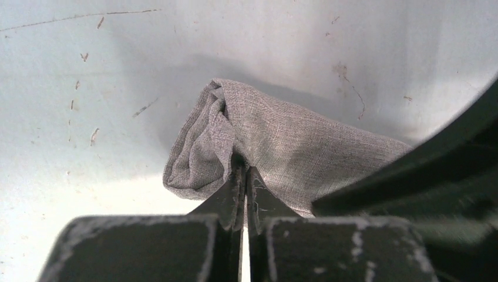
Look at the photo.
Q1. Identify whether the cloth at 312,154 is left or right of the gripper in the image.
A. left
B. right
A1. B.

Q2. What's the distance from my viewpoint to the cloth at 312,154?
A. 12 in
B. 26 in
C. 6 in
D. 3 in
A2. C.

